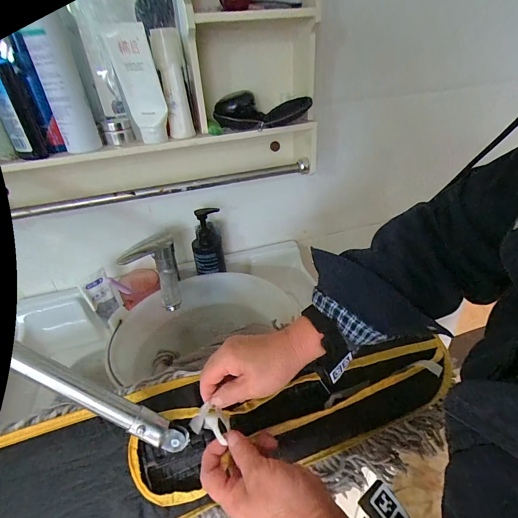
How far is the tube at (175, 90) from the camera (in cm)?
45.1
